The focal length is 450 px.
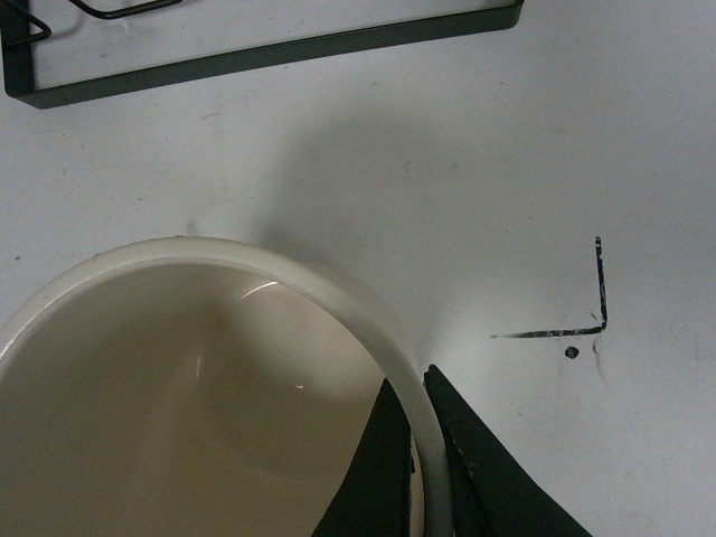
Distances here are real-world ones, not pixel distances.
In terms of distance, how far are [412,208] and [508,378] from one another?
76mm

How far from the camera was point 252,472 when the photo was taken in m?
0.153

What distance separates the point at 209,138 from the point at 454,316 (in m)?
0.131

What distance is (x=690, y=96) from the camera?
163 mm

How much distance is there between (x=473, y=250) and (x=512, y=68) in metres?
0.073

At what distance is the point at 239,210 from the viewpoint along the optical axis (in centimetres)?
19.3

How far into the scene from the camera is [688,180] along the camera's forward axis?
162mm

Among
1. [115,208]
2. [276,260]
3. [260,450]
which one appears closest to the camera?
[276,260]

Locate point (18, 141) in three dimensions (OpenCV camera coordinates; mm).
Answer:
(-166, -65, 216)

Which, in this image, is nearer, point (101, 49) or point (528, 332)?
point (528, 332)

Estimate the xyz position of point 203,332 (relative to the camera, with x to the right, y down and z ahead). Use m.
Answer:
(-0.055, 0.021, 0.156)

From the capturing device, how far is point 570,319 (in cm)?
16.8

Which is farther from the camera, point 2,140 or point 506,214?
point 2,140

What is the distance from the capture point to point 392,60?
183 mm

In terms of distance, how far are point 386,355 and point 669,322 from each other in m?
0.139

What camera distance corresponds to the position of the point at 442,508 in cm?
7.5

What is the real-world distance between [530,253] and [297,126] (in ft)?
0.358

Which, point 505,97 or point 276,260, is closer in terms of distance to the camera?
point 276,260

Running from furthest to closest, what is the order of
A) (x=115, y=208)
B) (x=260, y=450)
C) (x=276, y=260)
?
(x=115, y=208) > (x=260, y=450) > (x=276, y=260)

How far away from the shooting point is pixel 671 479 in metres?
0.160

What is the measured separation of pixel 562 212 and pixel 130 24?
0.206 m

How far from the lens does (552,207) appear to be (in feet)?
0.559

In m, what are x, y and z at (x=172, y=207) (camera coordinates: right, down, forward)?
(-0.083, -0.030, 0.199)
